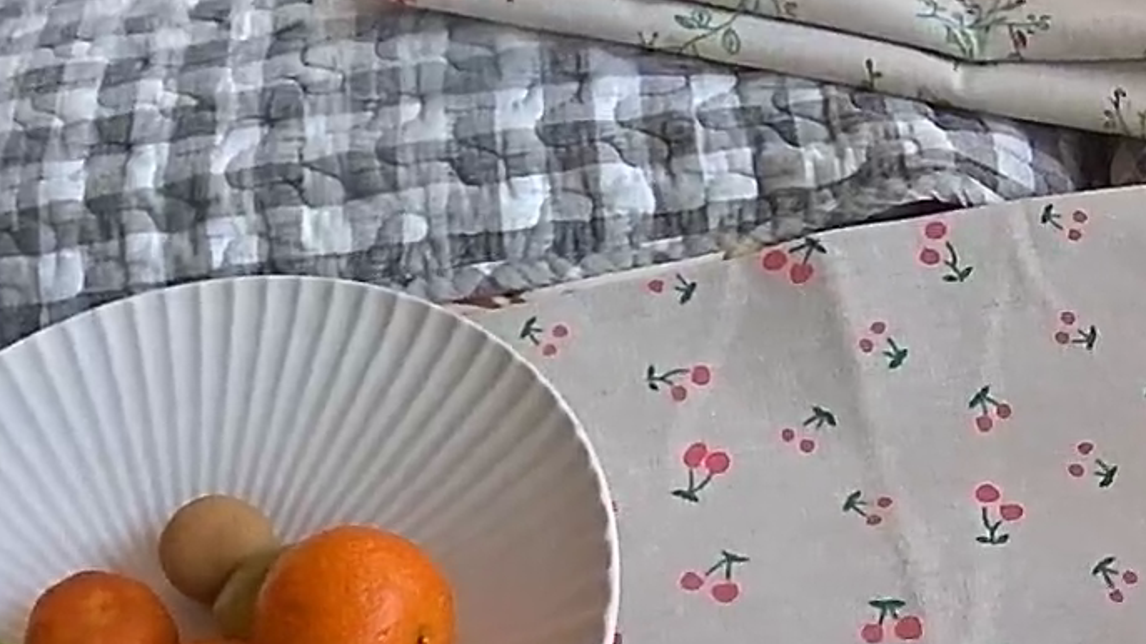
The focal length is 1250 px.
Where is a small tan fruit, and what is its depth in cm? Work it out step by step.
Pixel: (216, 533)
Endpoints: (168, 580), (251, 505)
Apparent size = sqrt((251 - 168)^2 + (580 - 505)^2) = 112 px
True size ≈ 2.8 cm
Depth = focal length * true size / apparent size = 1250 * 2.8 / 112 = 31.2 cm
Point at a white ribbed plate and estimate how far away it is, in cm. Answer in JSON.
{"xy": [326, 404], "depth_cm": 33.2}
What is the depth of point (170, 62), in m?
0.44
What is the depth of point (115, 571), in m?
0.33
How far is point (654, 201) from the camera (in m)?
0.36
